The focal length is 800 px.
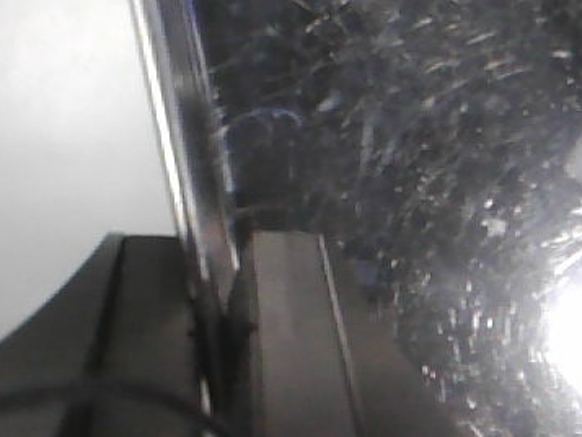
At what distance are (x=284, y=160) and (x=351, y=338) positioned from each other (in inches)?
2.90

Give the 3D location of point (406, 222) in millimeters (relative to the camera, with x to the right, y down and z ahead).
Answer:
(24, 1, 170)

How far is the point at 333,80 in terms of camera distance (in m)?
0.17

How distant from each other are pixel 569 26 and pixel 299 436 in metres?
0.12

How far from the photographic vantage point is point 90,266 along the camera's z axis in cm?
10.6

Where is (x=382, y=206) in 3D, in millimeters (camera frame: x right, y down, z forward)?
(19, -3, 169)

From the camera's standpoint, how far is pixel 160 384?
8.6cm

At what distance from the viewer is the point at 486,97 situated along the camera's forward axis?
172 mm

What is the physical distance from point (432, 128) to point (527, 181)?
0.02 meters

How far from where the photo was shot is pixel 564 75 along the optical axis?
0.17 m

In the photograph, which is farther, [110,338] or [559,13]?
[559,13]

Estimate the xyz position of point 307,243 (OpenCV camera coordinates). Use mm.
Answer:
(2, 4, 117)

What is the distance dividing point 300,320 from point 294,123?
7.4 cm

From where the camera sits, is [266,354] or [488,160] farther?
[488,160]

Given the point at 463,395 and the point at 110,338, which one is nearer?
the point at 110,338

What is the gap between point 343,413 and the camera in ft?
0.27

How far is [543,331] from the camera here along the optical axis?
0.17 metres

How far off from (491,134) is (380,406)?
0.10 m

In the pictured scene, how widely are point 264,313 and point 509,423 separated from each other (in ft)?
0.31

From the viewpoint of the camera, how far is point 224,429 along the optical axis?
88 millimetres

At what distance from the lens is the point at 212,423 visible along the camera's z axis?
0.09 meters
